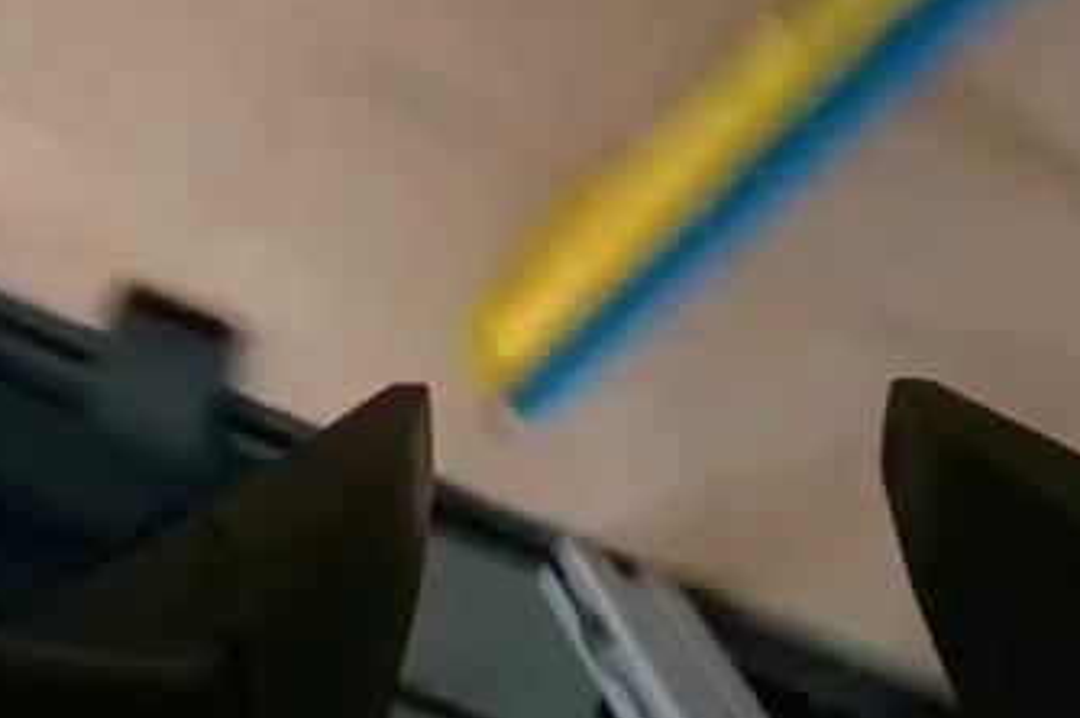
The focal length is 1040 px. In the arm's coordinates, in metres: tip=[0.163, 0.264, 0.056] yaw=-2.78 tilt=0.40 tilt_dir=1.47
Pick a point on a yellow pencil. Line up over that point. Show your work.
Yellow pencil: pixel (813, 69)
Going straight down, the gripper lands at: (708, 81)
Offset right in the picture ≈ 0.015 m
Offset up in the picture ≈ 0.004 m
Picture right, in the arm's axes = (cos(yaw), sin(yaw)) = (cos(-2.78), sin(-2.78)) = (-0.935, -0.354)
Picture up, in the arm's axes = (-sin(yaw), cos(yaw)) = (0.354, -0.935)
Move = offset right × picture right + offset up × picture up = 0.015 × (-0.935, -0.354) + 0.004 × (0.354, -0.935) = (-0.013, -0.009) m
Goal = tip + move = (0.163, 0.264) + (-0.013, -0.009) = (0.150, 0.255) m
Length of the move = √((-0.013)² + (-0.009)²) = 0.016 m
Lined up to begin with (within 0.02 m)? 0.016 < 0.02, so yes
